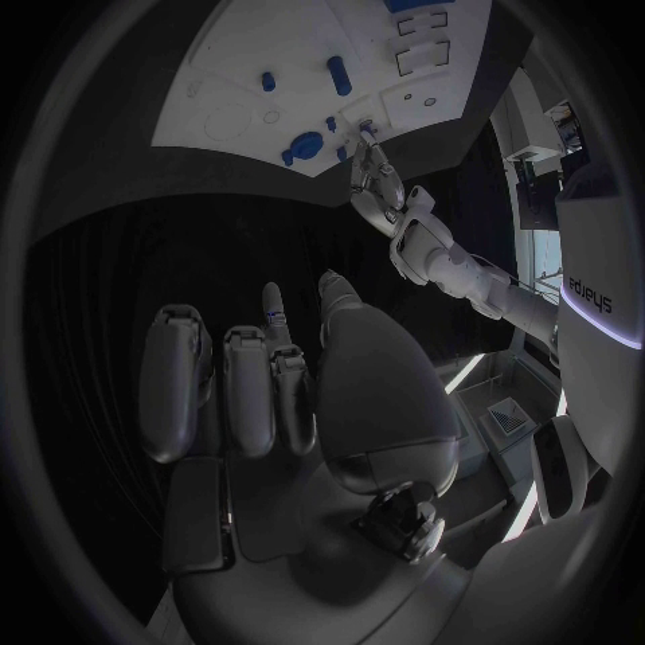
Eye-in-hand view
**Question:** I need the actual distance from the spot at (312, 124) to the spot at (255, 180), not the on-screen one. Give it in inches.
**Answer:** Roughly 7.2 inches.

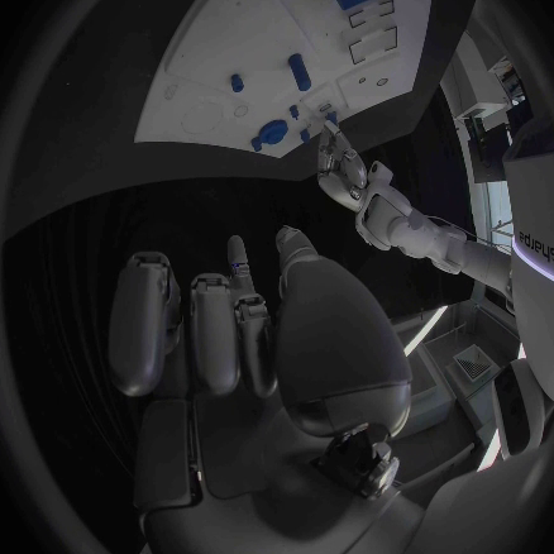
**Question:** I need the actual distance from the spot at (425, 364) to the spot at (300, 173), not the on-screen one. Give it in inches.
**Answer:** Roughly 109.4 inches.

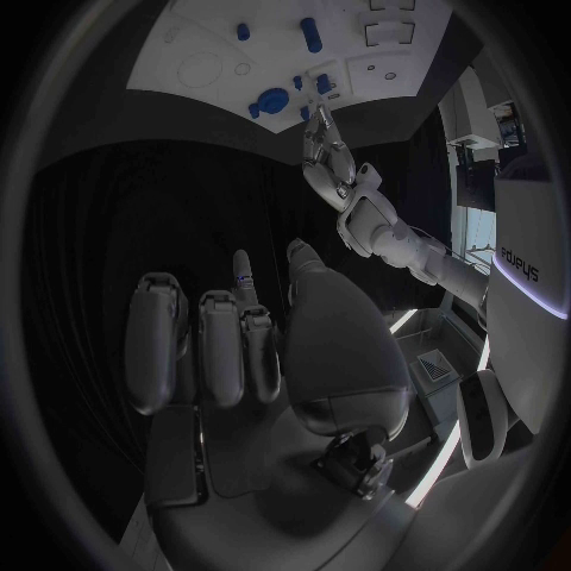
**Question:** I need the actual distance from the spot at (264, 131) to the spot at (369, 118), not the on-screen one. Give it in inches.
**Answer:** Roughly 12.4 inches.

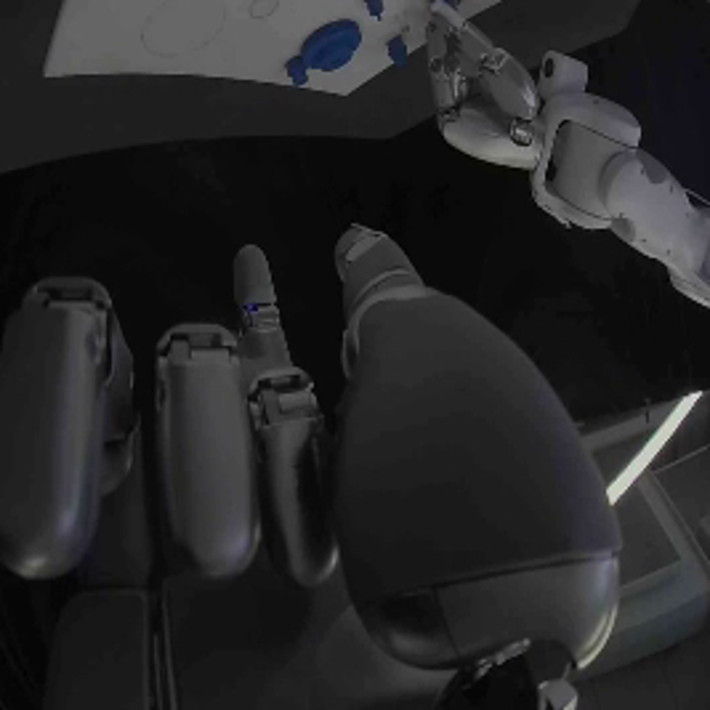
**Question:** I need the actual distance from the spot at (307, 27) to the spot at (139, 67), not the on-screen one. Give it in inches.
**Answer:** Roughly 5.9 inches.

